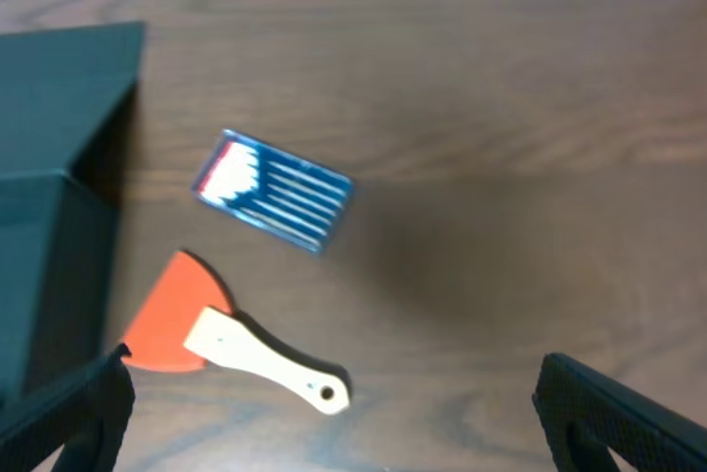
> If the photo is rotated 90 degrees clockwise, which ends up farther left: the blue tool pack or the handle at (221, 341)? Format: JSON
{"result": "the handle"}
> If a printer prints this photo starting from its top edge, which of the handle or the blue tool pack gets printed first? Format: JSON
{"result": "the blue tool pack"}
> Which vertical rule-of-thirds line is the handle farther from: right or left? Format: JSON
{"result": "right"}
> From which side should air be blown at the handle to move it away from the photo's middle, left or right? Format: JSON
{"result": "right"}
